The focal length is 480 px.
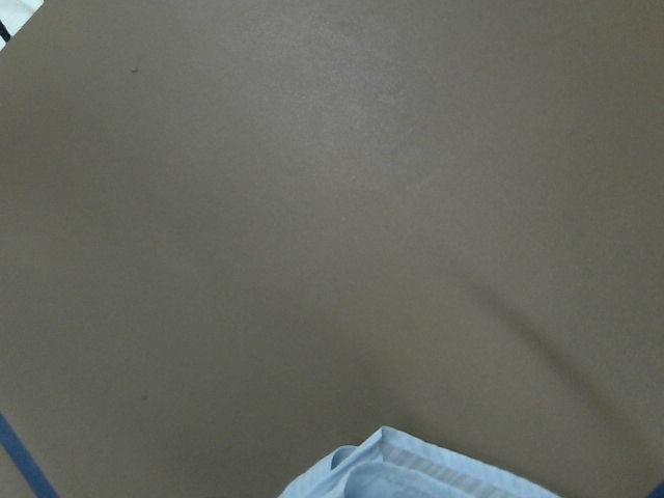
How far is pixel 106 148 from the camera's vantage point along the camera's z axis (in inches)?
10.40

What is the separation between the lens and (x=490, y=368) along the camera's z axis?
0.212 metres

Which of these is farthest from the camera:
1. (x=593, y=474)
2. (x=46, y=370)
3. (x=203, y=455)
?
(x=46, y=370)

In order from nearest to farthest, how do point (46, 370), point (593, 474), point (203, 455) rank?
point (593, 474) → point (203, 455) → point (46, 370)

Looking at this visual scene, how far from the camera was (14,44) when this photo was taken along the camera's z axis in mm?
286

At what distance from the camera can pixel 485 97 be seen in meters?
0.229

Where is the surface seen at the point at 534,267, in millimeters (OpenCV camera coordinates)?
(90, 9, 214)

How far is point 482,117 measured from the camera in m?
0.228

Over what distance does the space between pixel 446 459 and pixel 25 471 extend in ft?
0.707

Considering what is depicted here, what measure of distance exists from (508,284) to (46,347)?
23.9 centimetres

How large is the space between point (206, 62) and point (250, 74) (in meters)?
0.026

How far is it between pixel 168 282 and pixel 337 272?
0.089 metres

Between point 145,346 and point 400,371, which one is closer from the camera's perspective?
point 400,371

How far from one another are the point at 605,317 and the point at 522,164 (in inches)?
3.01

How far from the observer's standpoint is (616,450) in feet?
0.649

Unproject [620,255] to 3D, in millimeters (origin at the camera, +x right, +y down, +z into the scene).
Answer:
(125, 4, 208)

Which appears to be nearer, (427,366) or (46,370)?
(427,366)

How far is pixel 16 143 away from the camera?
10.87 inches

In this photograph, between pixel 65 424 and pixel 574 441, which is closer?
pixel 574 441

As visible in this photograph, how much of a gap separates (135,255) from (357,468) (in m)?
0.154

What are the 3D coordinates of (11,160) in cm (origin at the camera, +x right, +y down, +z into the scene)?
(-18.5, -5.0, 27.5)

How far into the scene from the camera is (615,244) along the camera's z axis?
209 mm

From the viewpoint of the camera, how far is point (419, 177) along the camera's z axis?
0.230 meters
